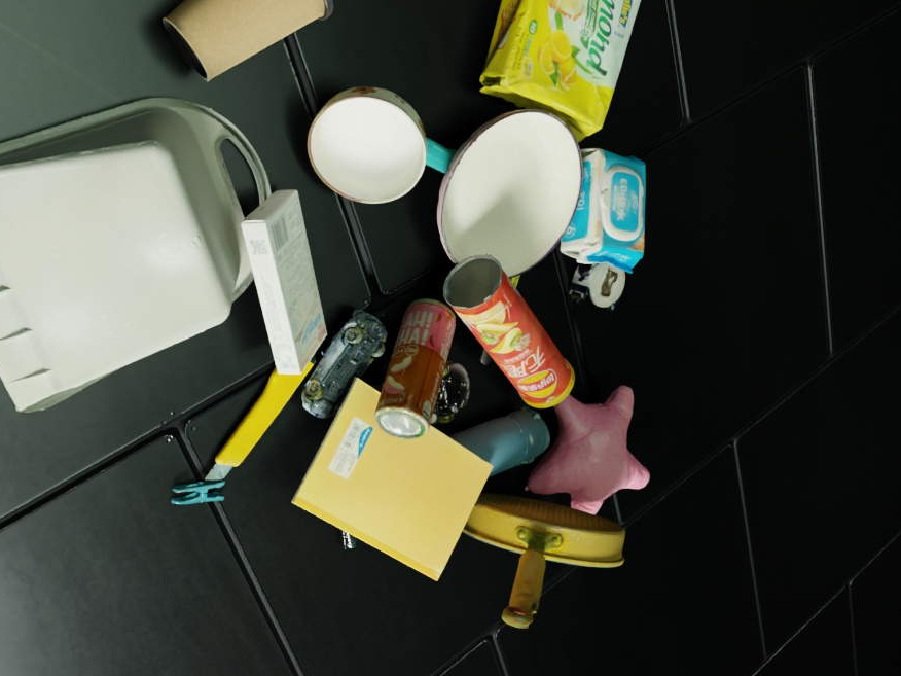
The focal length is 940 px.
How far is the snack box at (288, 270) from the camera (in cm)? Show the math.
Opposite edges: (267, 197), (303, 370)
Actual size parallel to the image plane ≈ 16.8 cm
Size in the image = √((303 − 267)² + (370 − 197)²) = 177 px
Depth = focal length × actual size / size in the image = 940 × 16.8 / 177 = 89.2 cm
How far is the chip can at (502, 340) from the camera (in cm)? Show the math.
Opposite edges: (457, 263), (564, 399)
Actual size parallel to the image plane ≈ 19.5 cm
Size in the image = √((564 − 457)² + (399 − 263)²) = 173 px
Depth = focal length × actual size / size in the image = 940 × 19.5 / 173 = 106.0 cm
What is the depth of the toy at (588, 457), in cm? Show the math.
Opposite edges: (588, 404), (588, 513)
Actual size parallel to the image plane ≈ 14.0 cm
Size in the image = 513 − 404 = 109 px
Depth = focal length × actual size / size in the image = 940 × 14.0 / 109 = 120.7 cm
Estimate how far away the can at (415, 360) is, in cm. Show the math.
Opposite edges: (434, 300), (399, 438)
Actual size parallel to the image plane ≈ 14.9 cm
Size in the image = √((434 − 399)² + (438 − 300)²) = 142 px
Depth = focal length × actual size / size in the image = 940 × 14.9 / 142 = 98.6 cm
